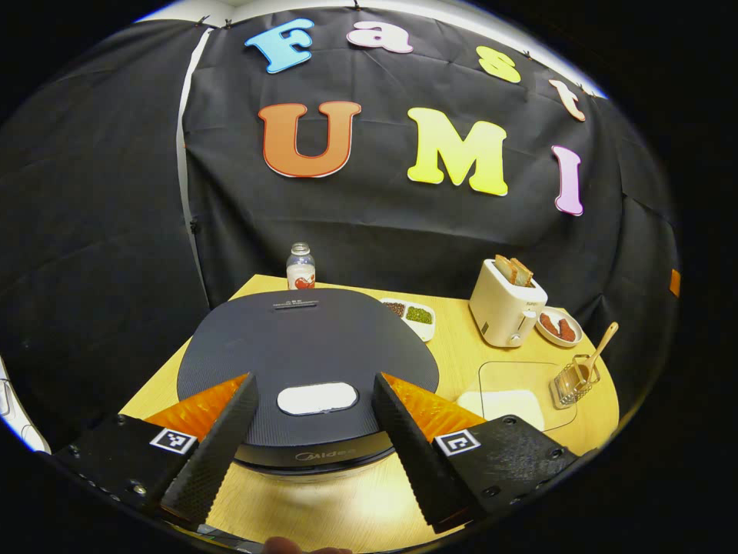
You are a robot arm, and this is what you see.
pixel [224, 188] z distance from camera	26 inches
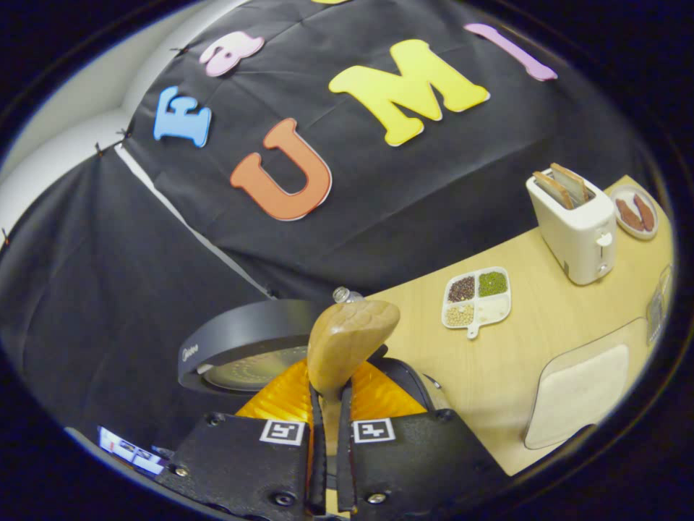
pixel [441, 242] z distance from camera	25 inches
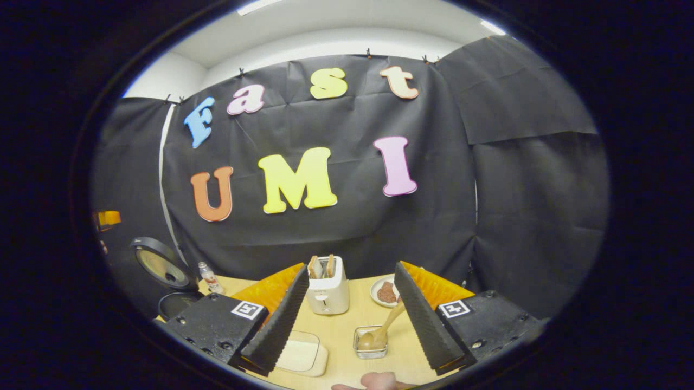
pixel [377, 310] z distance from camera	18 inches
